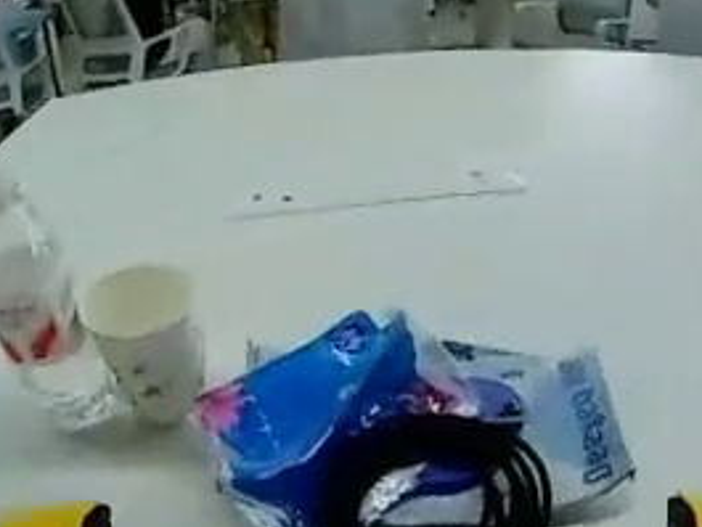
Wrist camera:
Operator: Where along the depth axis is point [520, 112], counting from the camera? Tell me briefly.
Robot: The depth is 0.738m.
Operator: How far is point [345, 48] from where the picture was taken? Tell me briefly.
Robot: Around 1.595m.
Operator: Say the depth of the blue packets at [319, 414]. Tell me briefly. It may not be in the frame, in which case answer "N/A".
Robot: Looks like 0.277m.
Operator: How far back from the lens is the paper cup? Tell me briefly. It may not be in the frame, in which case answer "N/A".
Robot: 0.276m.
